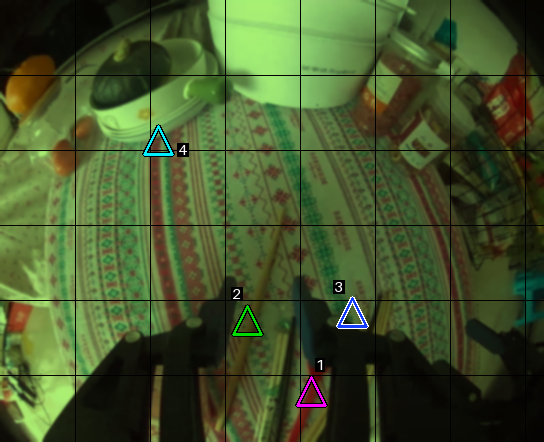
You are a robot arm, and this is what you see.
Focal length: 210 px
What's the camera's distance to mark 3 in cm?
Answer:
17.8 centimetres.
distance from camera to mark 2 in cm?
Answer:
17.3 centimetres.
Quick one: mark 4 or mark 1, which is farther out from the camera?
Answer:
Mark 4.
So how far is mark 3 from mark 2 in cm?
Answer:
9.9 centimetres.
